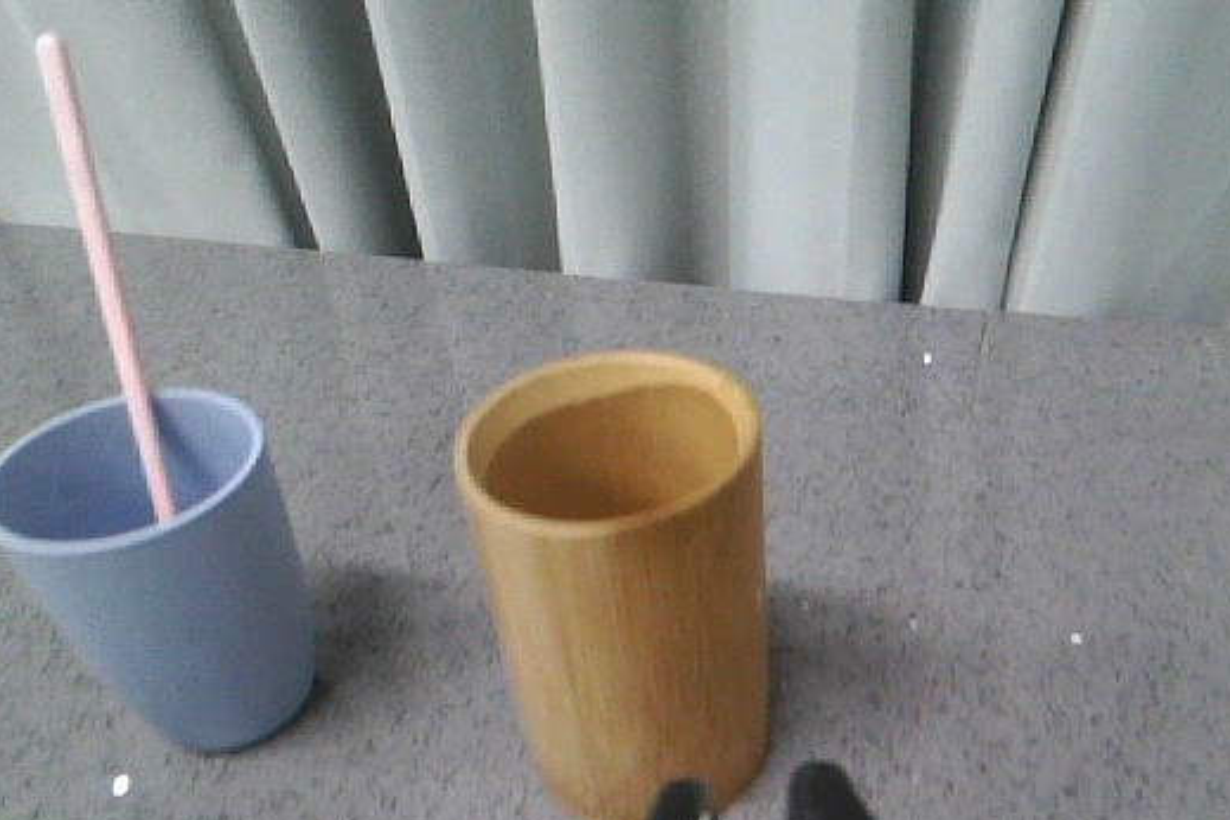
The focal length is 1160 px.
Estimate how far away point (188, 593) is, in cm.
33.2
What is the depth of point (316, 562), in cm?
46.5
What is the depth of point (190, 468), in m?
0.380
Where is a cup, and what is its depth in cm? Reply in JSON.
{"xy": [186, 610], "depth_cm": 33.5}
